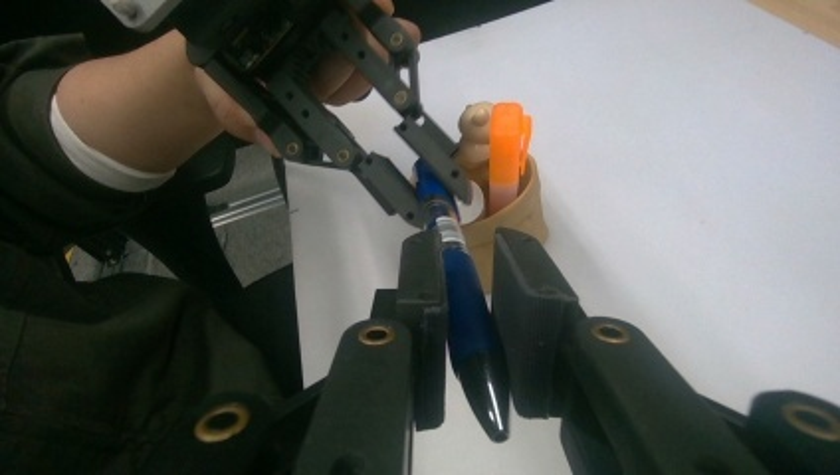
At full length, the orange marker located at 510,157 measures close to 5.2 centimeters.
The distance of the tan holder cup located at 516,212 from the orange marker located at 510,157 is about 3.7 centimeters.
